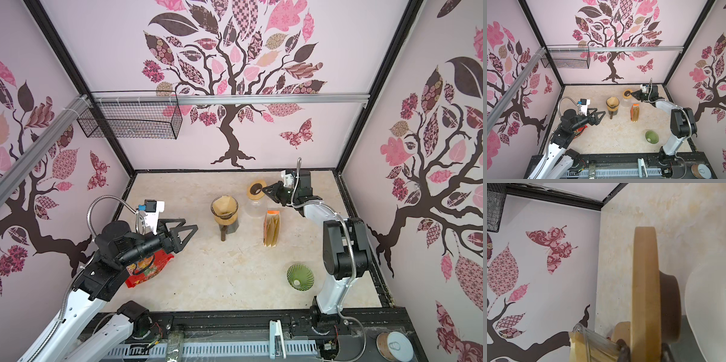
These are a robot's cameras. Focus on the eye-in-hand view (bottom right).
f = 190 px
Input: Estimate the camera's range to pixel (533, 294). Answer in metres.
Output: I'd say 0.804 m.
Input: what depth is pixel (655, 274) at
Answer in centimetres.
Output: I'd estimate 8.3 cm.
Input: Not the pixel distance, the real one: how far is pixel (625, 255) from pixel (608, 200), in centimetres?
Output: About 30.4 cm.
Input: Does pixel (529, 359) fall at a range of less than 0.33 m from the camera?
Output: No
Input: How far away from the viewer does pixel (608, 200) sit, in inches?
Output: 29.3 in from the camera.
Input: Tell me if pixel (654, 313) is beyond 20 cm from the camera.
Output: No
